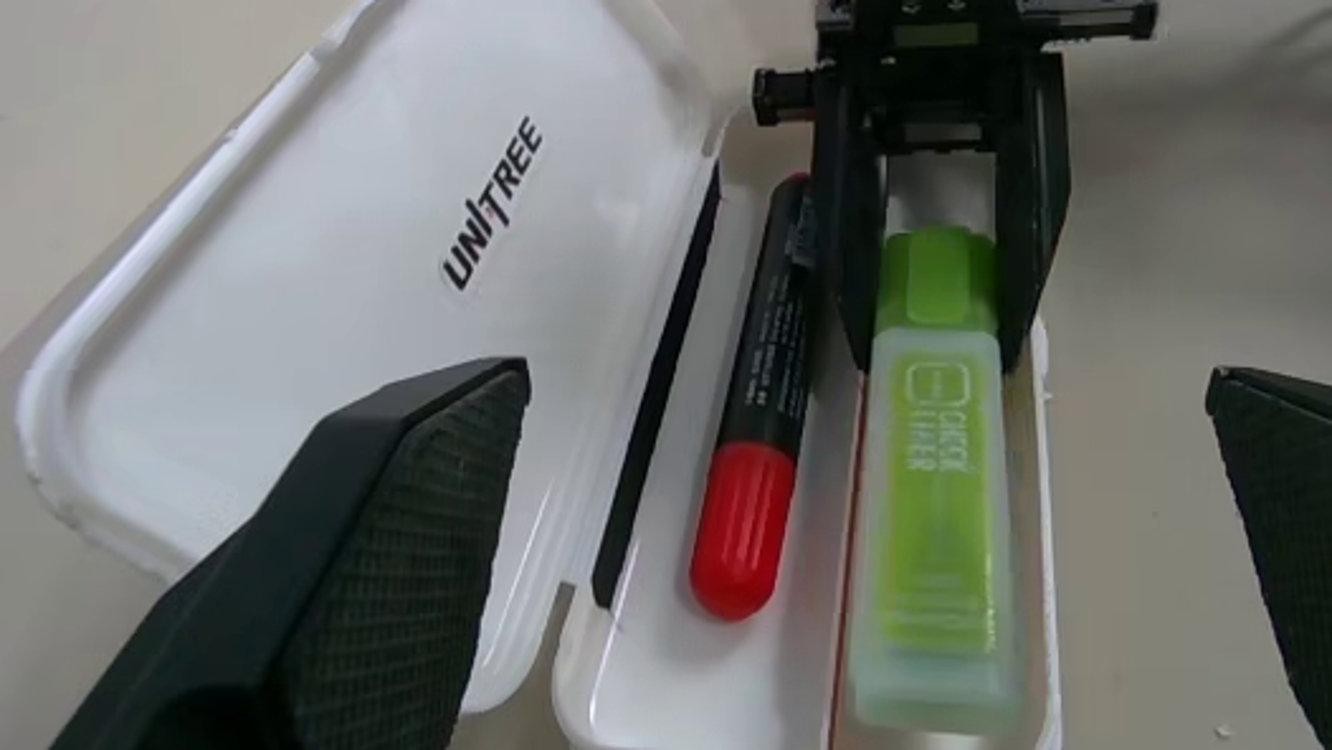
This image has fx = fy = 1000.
1. Find the distance between the red marker located at (x=745, y=492) and the camera.
a) 0.20 m
b) 0.10 m
a
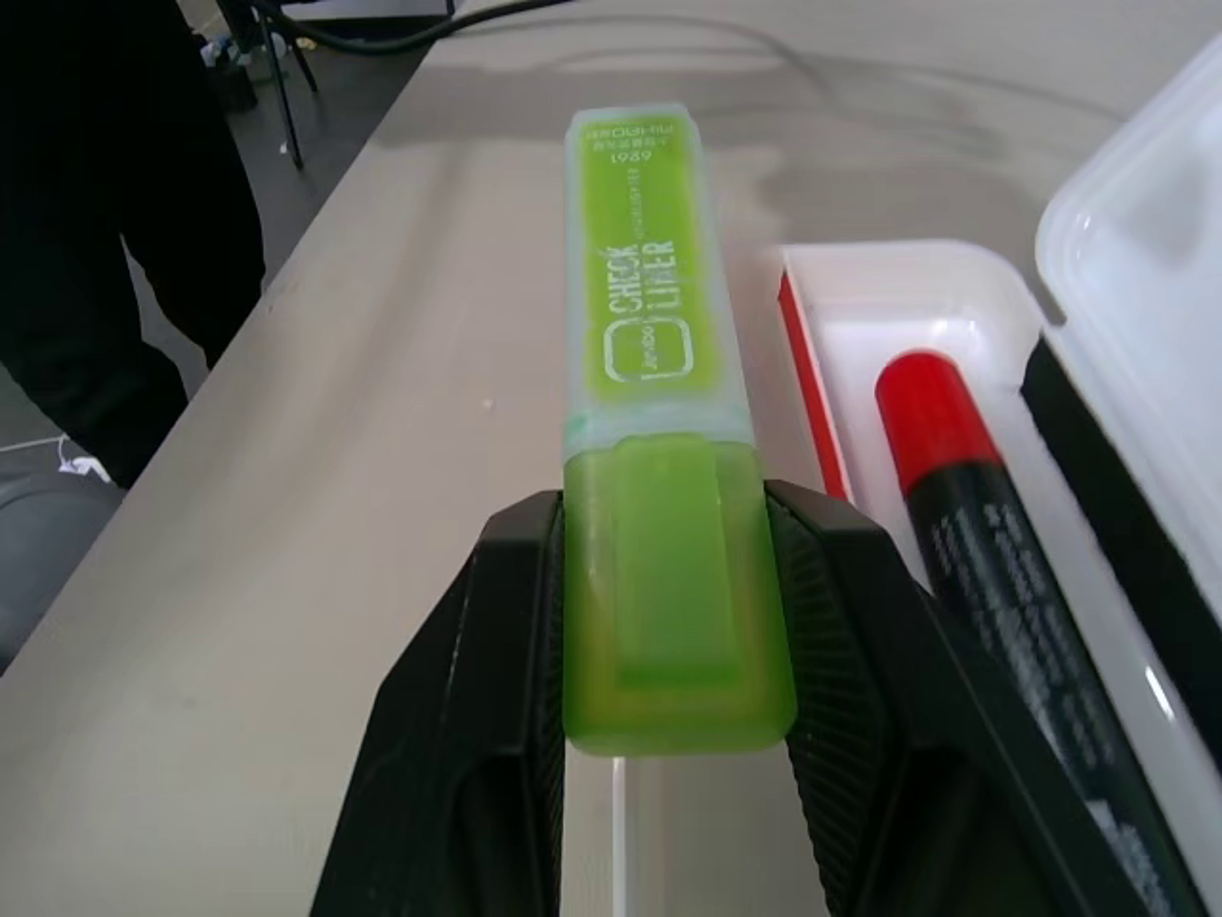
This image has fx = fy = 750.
2. Find the distance between the green marker located at (x=676, y=654) and the camera.
a) 0.17 m
b) 0.11 m
c) 0.08 m
d) 0.05 m
c
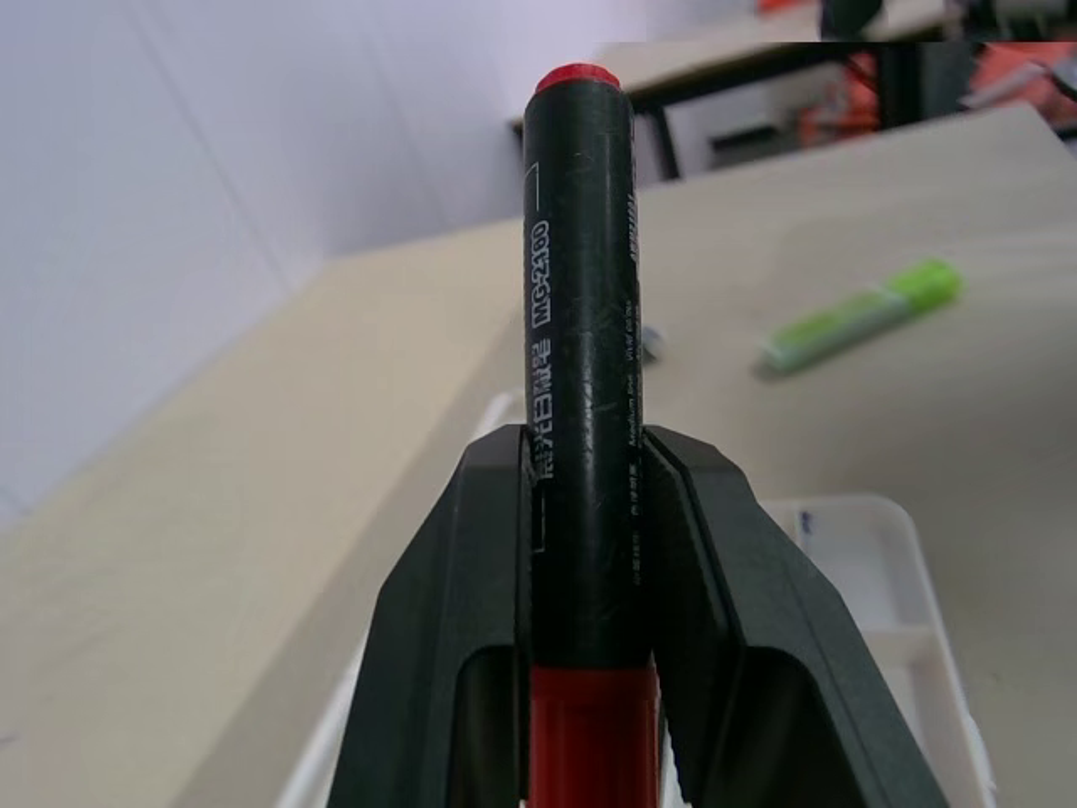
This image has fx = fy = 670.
3. Find the distance between the lime-green marker located at (x=929, y=285) and the camera.
a) 0.37 m
b) 0.06 m
c) 0.20 m
d) 0.10 m
a
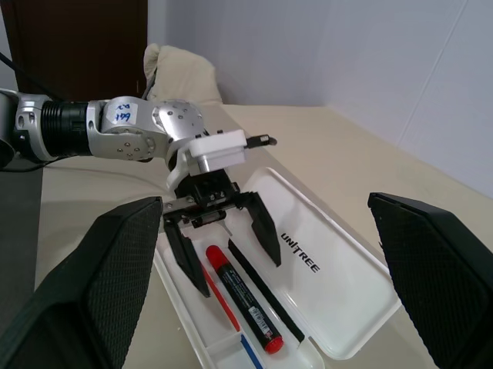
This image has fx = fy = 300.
4. Find the distance between the red marker located at (x=260, y=324) and the camera.
a) 0.10 m
b) 0.46 m
c) 0.28 m
d) 0.17 m
c
